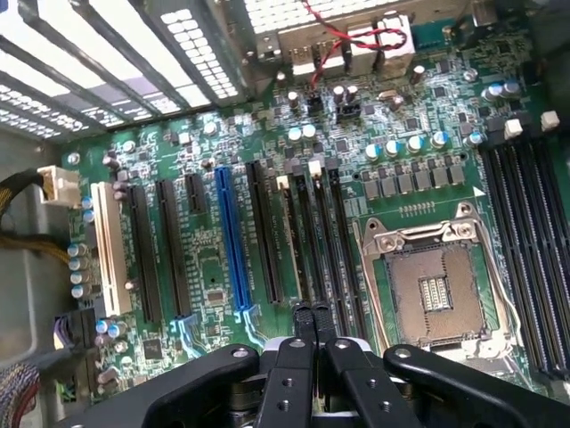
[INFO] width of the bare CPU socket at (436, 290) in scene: 4.9 cm
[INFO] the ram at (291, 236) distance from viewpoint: 22.0 cm
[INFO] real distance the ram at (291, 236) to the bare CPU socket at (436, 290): 9.3 cm
